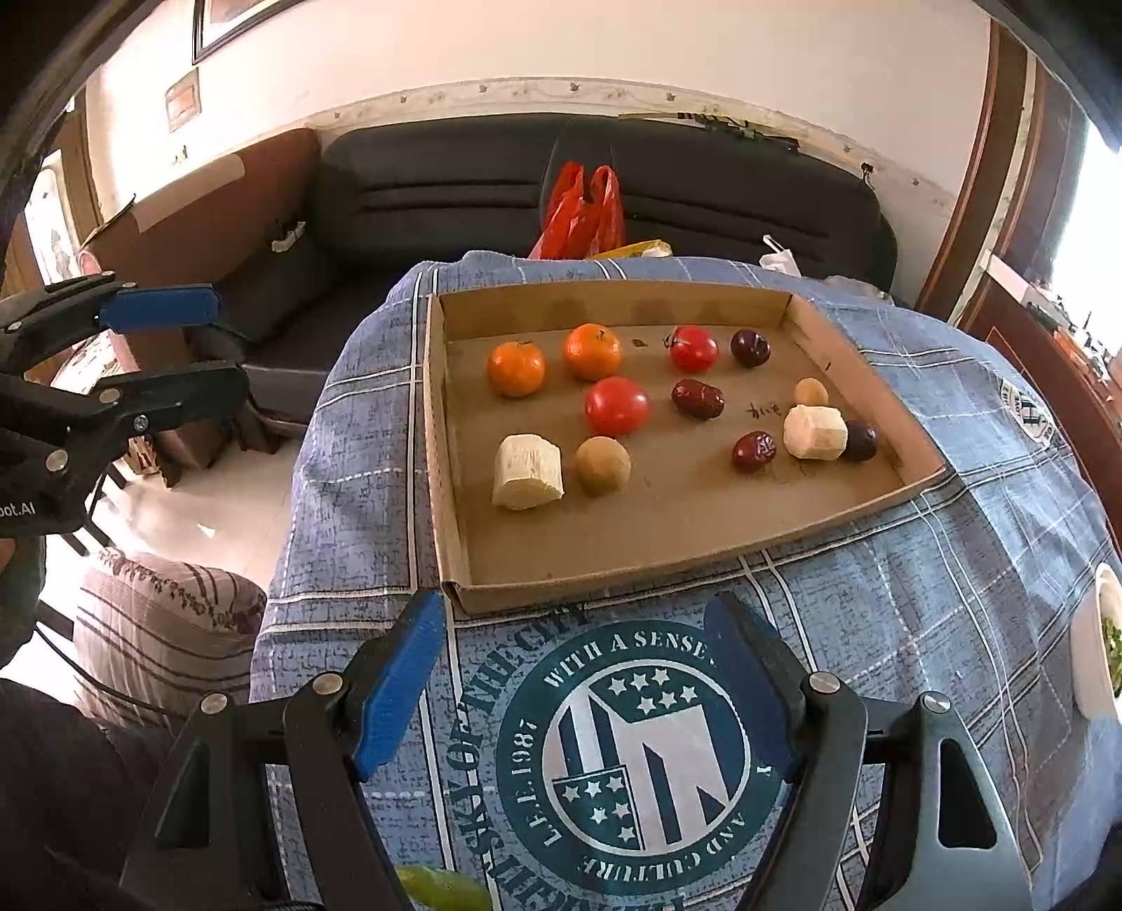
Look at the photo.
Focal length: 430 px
For a two-finger grasp, how wide is the small tan fruit at 602,460?
Options: 2.6 cm | 5.4 cm
-> 2.6 cm
What is the Euclidean distance between the small tan fruit at 602,460 and the cardboard tray at 687,510?
Options: 3.5 cm | 5.1 cm
-> 5.1 cm
